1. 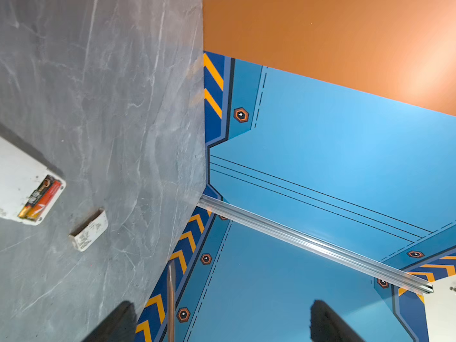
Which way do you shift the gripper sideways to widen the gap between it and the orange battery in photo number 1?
right
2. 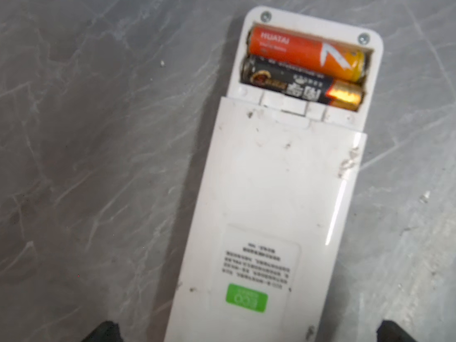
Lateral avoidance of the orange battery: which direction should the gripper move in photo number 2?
left
